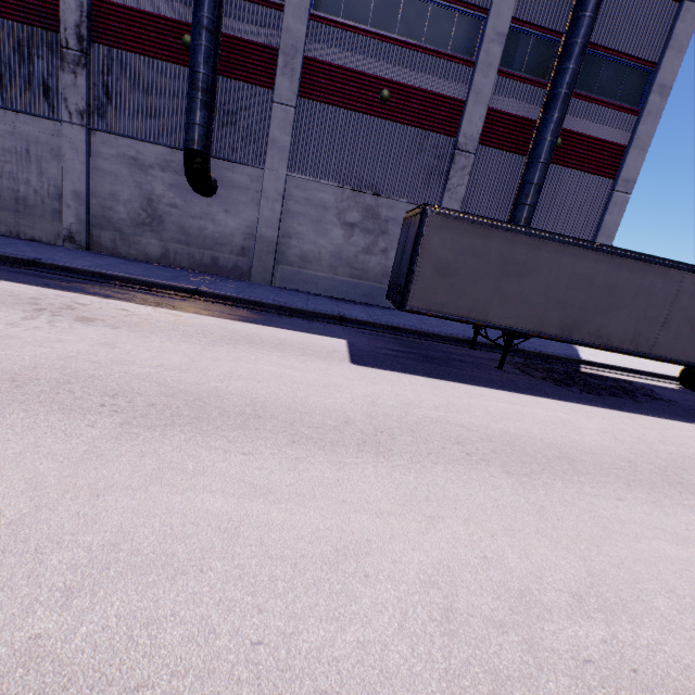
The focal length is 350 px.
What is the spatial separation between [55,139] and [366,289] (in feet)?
46.8

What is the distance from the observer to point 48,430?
3.76 meters

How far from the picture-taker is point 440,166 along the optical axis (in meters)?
15.7

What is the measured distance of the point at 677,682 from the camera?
2496 millimetres

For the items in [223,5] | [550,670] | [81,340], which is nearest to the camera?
[550,670]

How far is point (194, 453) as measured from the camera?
3.88 metres

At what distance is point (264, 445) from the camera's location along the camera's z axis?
14.1ft

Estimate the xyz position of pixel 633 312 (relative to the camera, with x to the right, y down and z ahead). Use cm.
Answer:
(829, -102, 1007)

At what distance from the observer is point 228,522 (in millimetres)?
3061

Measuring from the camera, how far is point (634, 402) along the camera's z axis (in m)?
9.98

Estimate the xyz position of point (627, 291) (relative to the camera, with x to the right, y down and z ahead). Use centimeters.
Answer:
(796, -159, 989)

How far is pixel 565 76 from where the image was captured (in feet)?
44.0

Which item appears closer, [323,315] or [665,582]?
[665,582]

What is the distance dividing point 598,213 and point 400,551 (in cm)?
1986

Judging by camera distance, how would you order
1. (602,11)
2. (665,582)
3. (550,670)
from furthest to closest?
(602,11)
(665,582)
(550,670)

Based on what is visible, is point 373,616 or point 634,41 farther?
point 634,41

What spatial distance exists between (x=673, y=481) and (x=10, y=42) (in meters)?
23.9

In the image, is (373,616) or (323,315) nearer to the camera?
(373,616)

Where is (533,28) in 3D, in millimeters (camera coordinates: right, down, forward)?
(7763, -13285, 14484)

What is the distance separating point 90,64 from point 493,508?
19.8 metres

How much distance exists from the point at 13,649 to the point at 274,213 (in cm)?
1557

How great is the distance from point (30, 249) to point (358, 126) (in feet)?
45.0

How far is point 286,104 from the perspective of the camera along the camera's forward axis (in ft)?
47.0
